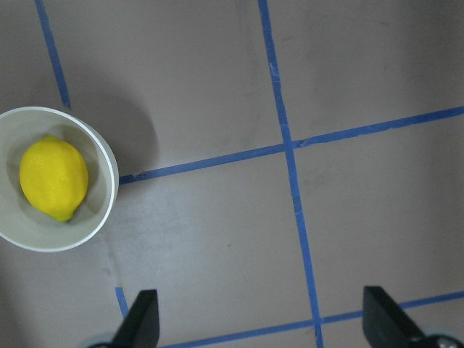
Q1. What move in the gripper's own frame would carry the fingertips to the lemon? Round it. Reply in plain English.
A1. That's 20 cm to the left, 3 cm up and 19 cm forward.

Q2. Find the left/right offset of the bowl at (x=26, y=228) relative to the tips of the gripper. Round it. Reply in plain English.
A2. It's 24 cm to the left.

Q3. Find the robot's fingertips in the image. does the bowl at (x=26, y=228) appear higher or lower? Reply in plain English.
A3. In the image, the bowl at (x=26, y=228) appears higher than the robot's fingertips.

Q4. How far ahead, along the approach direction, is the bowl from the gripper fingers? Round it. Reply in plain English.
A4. Roughly 21 cm ahead of the tips.

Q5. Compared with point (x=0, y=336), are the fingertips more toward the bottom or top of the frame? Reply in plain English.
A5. The fingertips are nearer the top of the frame than point (x=0, y=336).

